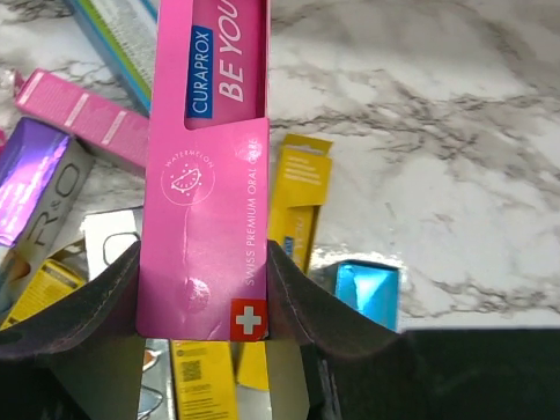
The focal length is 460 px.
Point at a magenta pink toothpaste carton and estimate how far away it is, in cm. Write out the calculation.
Position in the image: (204, 248)
Edges: (151, 125), (268, 126)
Span in pixels = √((268 - 151)² + (126 - 125)²) = 117 px
Actual span ≈ 3.4 cm
Distance from the camera = focal length × actual span / span in pixels = 460 × 3.4 / 117 = 13.4 cm
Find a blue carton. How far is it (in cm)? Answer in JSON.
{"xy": [117, 16], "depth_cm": 33.2}
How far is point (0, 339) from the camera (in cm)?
7.3
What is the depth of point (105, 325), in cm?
8.5
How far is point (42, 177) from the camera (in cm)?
29.6
